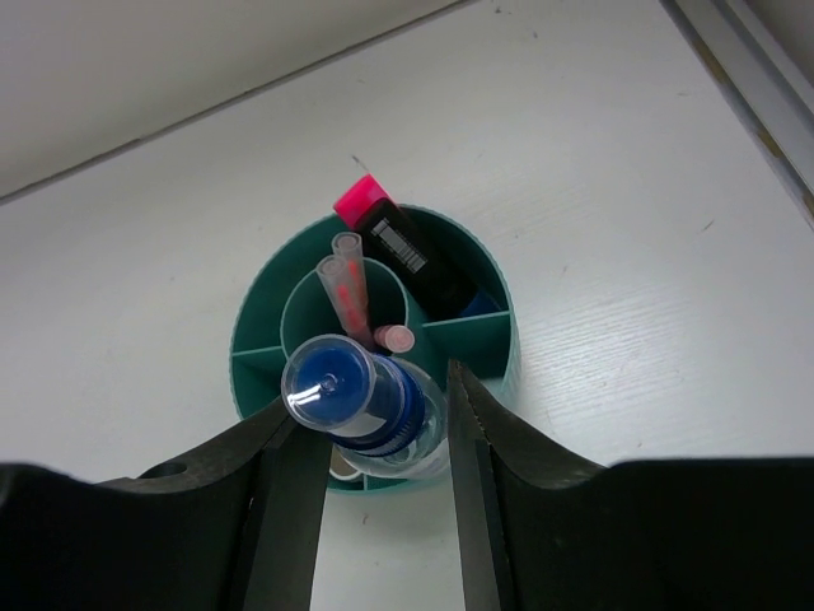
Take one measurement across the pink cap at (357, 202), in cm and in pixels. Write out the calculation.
Actual span ≈ 2.5 cm
Edge pixels: (341, 217), (379, 184)
Span in pixels = sqrt((379 - 341)^2 + (217 - 184)^2) = 50 px
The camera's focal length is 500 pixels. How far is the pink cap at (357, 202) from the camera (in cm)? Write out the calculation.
Distance from the camera = focal length * actual span / span in pixels = 500 * 2.5 / 50 = 25.0 cm
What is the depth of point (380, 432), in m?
0.11
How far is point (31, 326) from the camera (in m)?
0.45
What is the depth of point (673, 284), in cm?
30.8
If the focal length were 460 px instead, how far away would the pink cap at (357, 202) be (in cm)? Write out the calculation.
Distance from the camera = focal length * actual span / span in pixels = 460 * 2.5 / 50 = 23.0 cm
